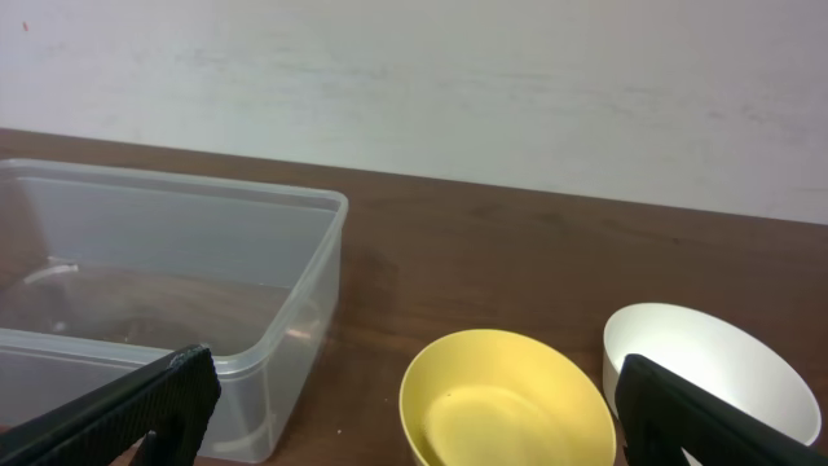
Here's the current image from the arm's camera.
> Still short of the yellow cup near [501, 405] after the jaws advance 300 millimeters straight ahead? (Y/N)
N
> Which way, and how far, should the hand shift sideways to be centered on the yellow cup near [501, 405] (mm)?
62 millimeters right
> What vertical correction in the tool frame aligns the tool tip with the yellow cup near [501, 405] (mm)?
156 millimeters down
